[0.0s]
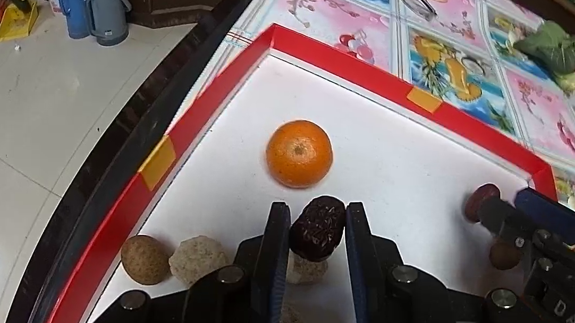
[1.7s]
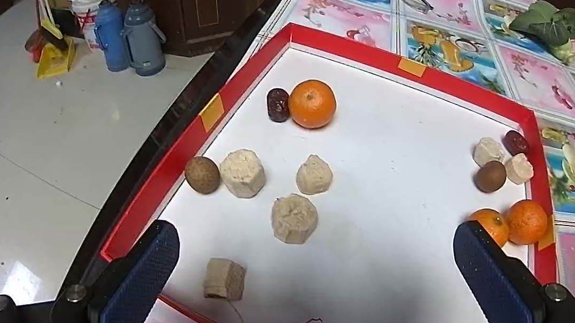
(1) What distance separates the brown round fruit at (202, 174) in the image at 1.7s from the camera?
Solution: 18.2 cm
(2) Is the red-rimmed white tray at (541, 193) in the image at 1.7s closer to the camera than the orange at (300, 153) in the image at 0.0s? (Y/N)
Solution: N
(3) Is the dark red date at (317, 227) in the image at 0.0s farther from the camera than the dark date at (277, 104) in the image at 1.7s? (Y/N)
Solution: N
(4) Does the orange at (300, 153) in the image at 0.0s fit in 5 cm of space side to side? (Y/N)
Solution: Y
